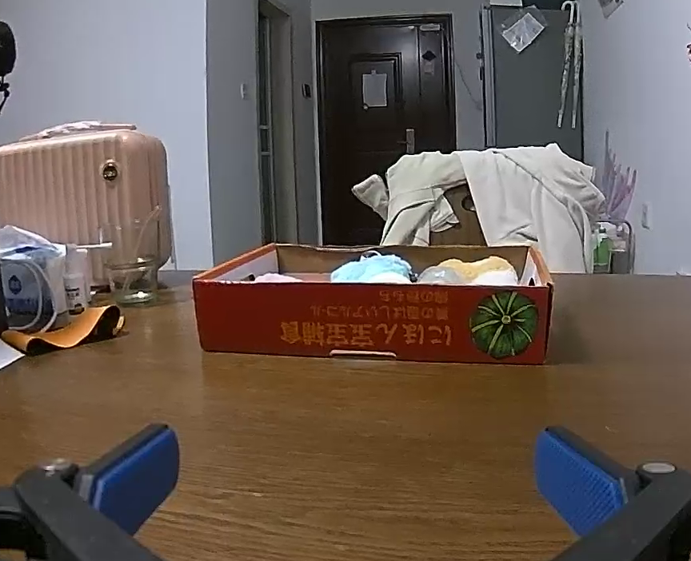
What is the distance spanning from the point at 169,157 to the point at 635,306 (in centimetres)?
281.1

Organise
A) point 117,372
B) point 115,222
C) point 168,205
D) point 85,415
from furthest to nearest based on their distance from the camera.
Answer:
point 168,205
point 115,222
point 117,372
point 85,415

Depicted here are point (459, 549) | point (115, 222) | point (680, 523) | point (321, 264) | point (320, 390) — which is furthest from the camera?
point (115, 222)

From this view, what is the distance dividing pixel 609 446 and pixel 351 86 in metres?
4.96

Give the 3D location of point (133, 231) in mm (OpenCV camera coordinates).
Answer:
(-306, -71, 820)

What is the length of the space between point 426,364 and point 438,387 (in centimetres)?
5.5

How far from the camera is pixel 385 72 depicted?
4.88 meters

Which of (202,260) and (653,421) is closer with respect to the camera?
(653,421)

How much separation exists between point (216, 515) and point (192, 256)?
298.6cm

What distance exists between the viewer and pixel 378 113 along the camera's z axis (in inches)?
195.61

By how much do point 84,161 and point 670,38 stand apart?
168.3 cm

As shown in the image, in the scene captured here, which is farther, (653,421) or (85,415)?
(85,415)

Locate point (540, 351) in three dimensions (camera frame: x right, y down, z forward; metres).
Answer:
(0.166, 0.060, 0.489)

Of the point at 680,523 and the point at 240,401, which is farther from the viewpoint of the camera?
the point at 240,401

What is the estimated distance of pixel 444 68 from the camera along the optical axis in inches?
188.00

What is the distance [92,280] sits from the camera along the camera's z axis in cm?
79.6

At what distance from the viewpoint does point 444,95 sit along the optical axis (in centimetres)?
482.2

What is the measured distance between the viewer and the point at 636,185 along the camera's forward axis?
2.10 meters

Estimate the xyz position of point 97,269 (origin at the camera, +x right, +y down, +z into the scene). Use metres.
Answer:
(-0.353, -0.016, 0.796)

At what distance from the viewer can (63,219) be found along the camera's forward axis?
815 mm

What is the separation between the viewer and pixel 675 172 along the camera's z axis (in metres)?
1.62

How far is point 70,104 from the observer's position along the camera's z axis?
309.1 centimetres

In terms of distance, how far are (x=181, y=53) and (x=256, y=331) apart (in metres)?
2.81
